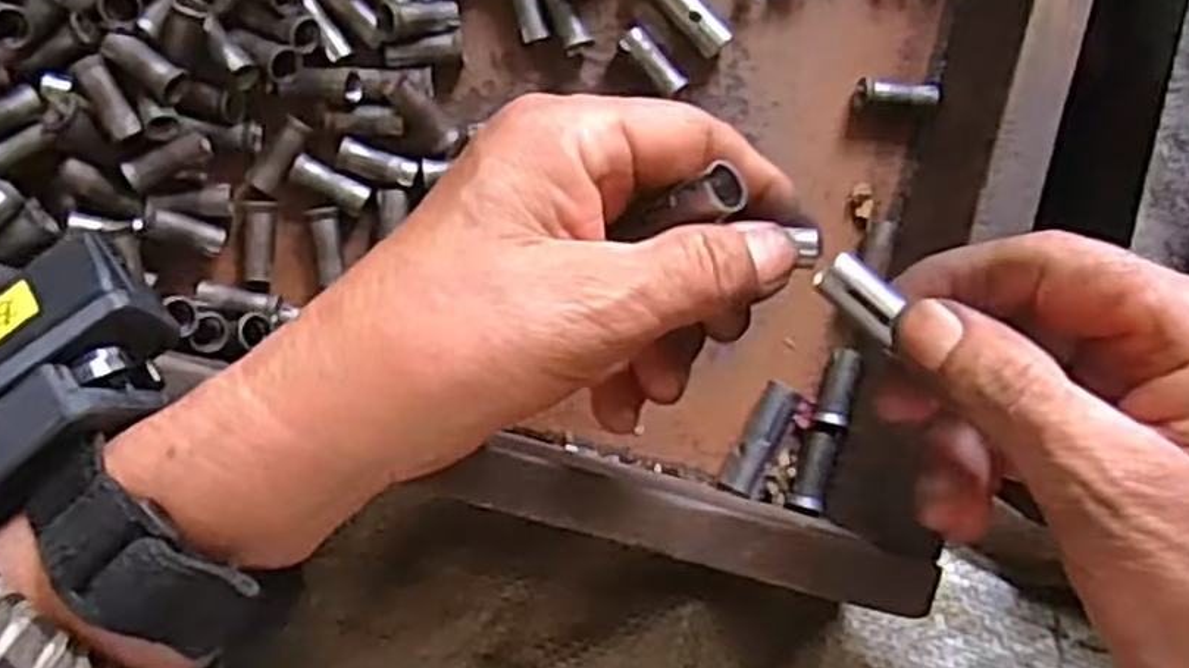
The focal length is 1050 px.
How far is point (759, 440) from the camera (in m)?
0.329
